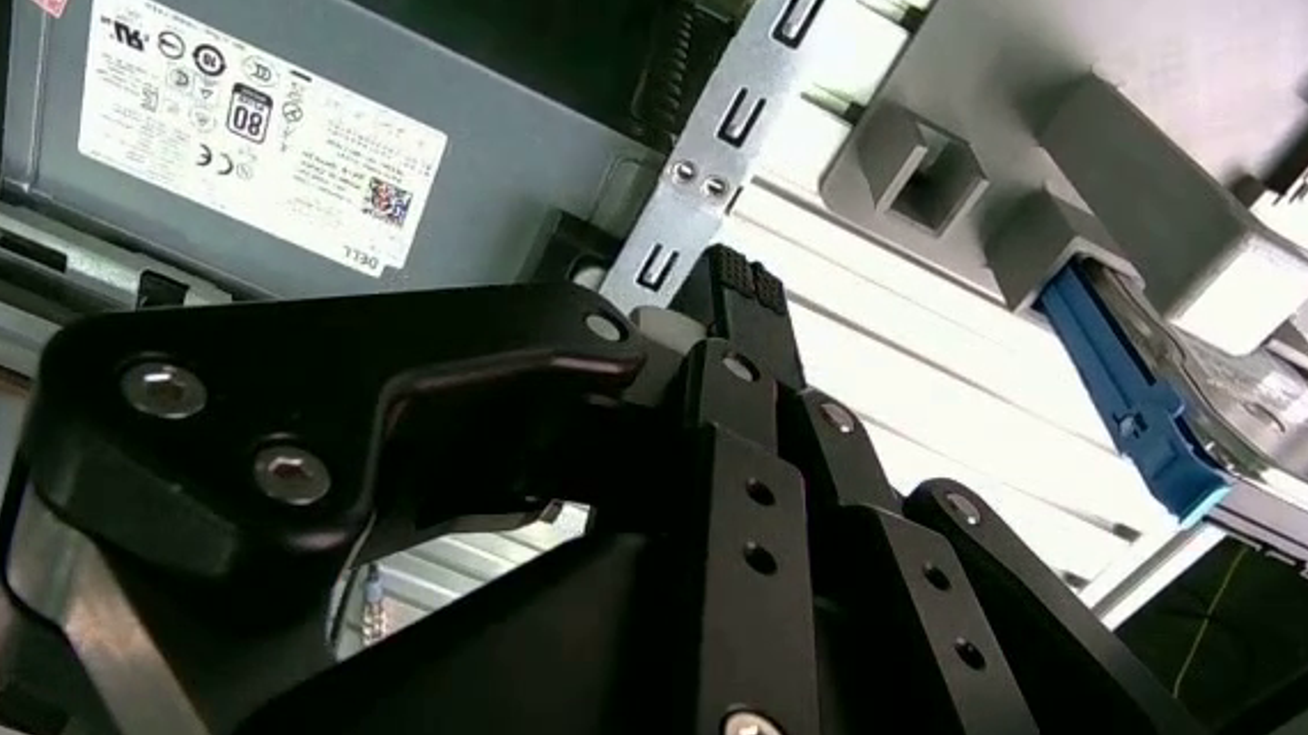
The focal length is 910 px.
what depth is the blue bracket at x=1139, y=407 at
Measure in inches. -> 10.5 inches
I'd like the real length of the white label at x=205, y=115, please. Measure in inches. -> 3.0 inches
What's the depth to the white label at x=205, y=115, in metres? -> 0.201 metres
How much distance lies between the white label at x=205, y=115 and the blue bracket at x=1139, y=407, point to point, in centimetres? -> 26.1 centimetres
